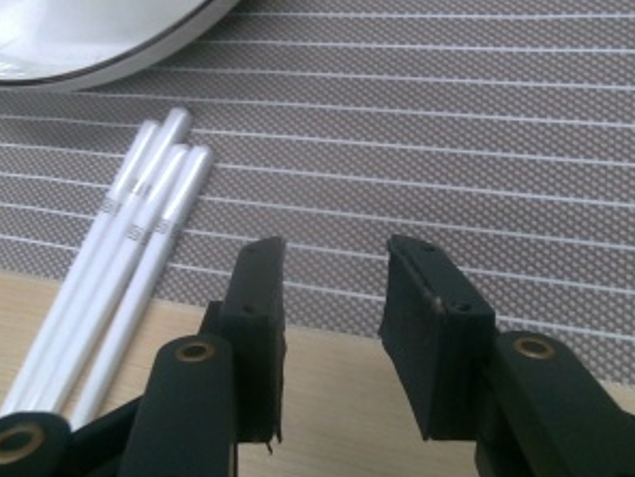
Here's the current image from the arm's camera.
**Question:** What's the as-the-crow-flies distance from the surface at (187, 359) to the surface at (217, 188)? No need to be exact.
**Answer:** I get 10 centimetres.

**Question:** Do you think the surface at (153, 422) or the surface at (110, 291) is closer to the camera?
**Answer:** The surface at (153, 422) is closer to the camera.

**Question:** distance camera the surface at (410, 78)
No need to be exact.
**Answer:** It's about 16 centimetres away.

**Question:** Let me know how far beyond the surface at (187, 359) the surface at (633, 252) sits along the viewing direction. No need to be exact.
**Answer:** Roughly 7 centimetres farther from the camera.

